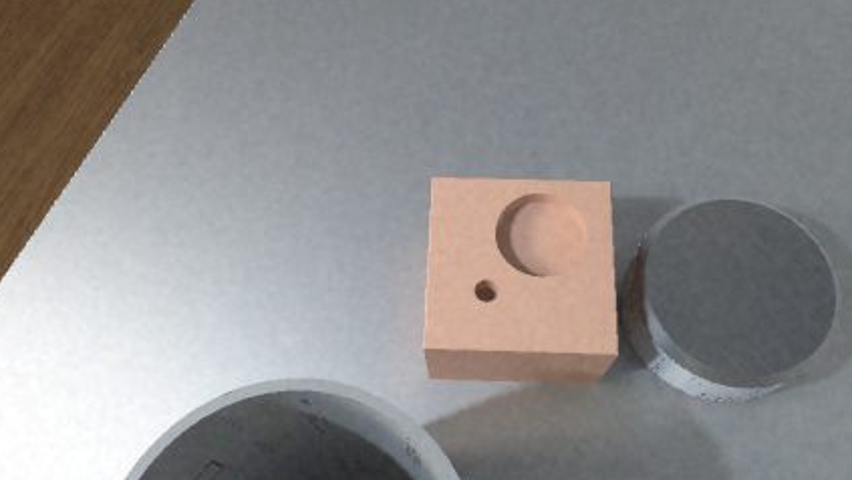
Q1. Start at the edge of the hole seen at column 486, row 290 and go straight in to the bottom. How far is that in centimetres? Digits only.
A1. 1.0

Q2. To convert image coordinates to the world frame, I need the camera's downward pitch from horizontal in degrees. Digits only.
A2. 66

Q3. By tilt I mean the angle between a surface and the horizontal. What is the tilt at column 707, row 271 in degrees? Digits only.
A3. 0

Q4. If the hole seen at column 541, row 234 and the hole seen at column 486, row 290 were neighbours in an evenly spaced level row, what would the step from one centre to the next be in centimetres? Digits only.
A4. 3.2

